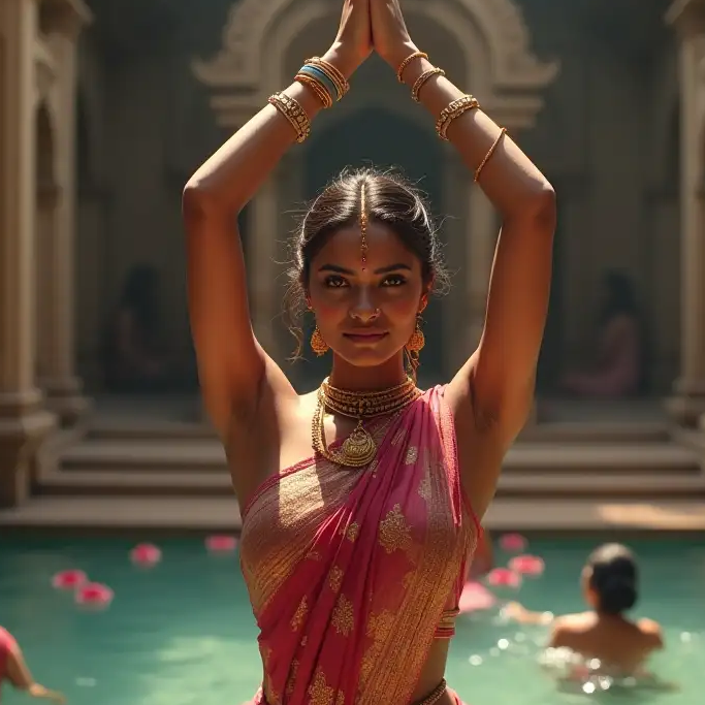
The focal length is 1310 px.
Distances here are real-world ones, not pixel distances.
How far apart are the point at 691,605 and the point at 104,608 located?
276 cm

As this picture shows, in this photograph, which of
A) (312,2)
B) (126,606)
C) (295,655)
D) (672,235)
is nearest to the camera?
(295,655)

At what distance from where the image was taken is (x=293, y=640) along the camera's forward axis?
188 cm

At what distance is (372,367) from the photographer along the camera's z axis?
2010mm

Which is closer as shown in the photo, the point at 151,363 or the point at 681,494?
the point at 681,494

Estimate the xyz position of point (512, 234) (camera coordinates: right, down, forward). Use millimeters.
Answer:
(240, -176, 1967)

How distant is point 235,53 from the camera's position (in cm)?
943

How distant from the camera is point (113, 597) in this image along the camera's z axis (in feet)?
20.8

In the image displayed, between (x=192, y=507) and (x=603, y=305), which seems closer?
(x=192, y=507)

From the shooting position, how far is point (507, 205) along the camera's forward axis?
6.45 ft

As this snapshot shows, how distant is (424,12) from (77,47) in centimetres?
352

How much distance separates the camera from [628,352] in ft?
41.4

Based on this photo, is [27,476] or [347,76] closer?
[347,76]

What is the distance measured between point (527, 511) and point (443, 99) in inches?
246

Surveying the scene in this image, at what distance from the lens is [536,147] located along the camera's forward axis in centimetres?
1314

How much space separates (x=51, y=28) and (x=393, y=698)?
28.0ft

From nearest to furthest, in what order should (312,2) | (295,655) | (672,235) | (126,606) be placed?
(295,655) < (126,606) < (312,2) < (672,235)

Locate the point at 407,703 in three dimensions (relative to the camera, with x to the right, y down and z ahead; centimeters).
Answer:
(8, 51, 190)

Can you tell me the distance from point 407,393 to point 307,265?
0.25m

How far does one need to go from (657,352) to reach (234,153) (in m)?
11.5

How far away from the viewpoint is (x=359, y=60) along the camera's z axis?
2085mm

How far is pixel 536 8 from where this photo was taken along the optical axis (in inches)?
512

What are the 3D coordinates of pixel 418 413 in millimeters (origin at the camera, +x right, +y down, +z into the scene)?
(100, 92, 1989)
